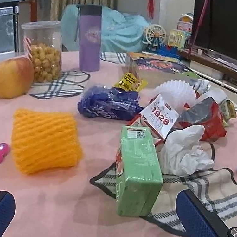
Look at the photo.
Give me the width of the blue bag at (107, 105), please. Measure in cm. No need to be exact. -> 5cm
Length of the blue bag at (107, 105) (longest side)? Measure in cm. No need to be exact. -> 9cm
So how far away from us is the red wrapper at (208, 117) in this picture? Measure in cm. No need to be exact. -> 24cm
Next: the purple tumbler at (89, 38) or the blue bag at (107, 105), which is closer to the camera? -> The blue bag
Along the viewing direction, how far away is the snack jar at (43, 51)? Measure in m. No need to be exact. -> 0.42m
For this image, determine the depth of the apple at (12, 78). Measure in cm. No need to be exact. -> 33cm
